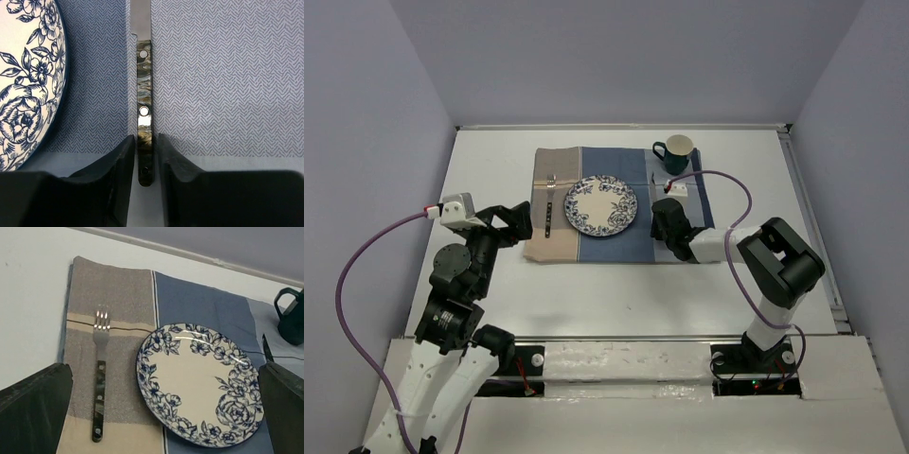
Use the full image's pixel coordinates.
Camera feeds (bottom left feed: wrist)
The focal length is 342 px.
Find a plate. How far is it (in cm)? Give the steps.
Location: (198, 382)
Opposite edges: (151, 336), (251, 436)
Span in the image = √((251 − 151)² + (436 − 336)²) = 141 px
True span ≈ 21.0 cm
Depth = focal length × true span ÷ span in the image = 342 × 21.0 ÷ 141 = 50.9 cm
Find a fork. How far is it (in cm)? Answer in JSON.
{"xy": [99, 377], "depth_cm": 46.6}
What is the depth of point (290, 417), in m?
0.111
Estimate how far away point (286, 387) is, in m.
0.114
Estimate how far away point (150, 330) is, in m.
0.553
